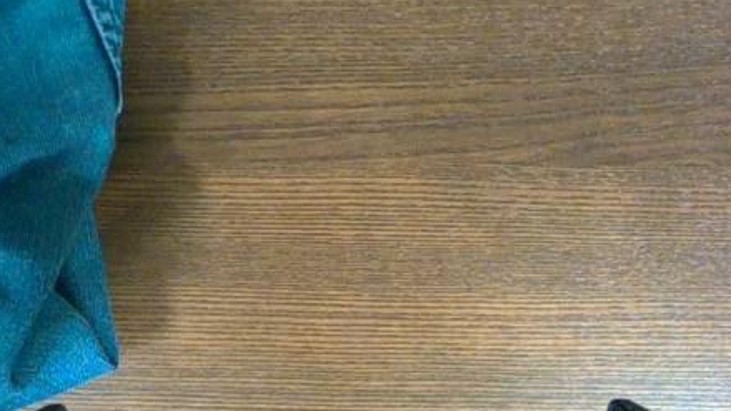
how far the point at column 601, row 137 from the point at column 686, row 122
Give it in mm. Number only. 37
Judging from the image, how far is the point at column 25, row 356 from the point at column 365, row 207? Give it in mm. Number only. 127
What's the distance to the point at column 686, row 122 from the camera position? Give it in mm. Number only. 230
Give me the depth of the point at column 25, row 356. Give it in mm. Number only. 152
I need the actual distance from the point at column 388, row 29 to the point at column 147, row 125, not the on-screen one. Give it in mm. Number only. 106
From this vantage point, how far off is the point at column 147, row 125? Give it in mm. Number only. 216
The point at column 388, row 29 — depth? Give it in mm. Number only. 229
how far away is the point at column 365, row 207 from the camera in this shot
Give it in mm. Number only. 217
